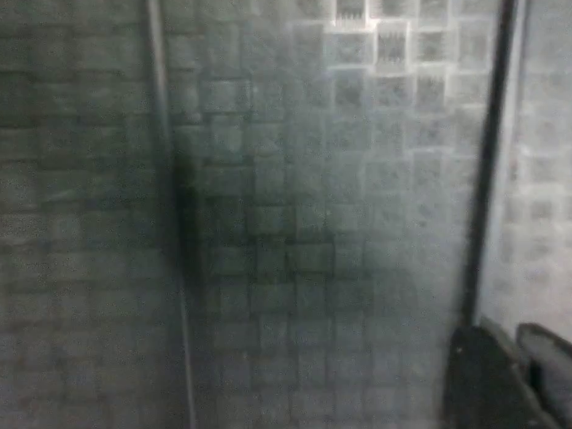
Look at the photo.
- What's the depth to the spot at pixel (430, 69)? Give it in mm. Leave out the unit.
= 147
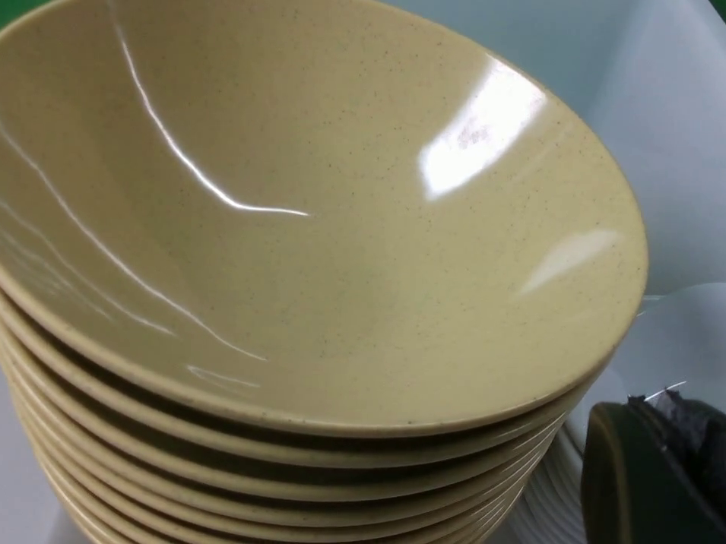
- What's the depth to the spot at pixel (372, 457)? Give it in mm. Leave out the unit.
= 160
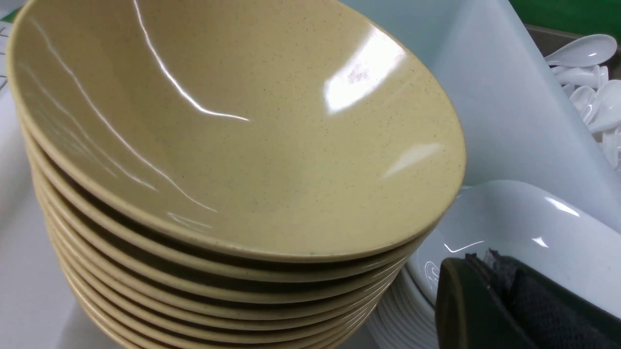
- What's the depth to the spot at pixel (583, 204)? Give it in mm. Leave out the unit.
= 312
